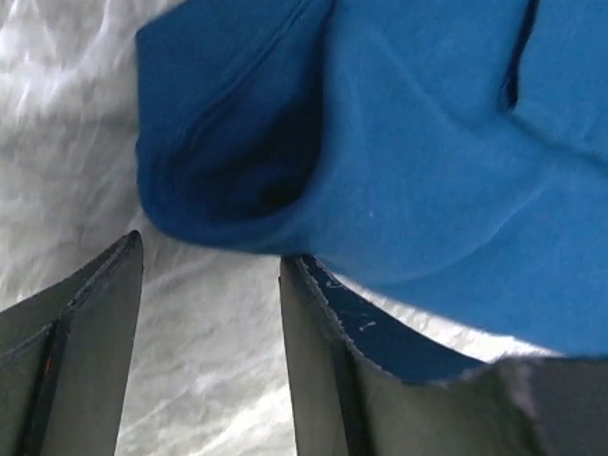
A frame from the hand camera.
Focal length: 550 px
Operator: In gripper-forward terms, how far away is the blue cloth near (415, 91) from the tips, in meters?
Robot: 0.05
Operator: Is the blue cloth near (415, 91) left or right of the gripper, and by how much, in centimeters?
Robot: right: 6
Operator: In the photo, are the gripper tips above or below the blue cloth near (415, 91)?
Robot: below
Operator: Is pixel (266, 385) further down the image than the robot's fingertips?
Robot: yes
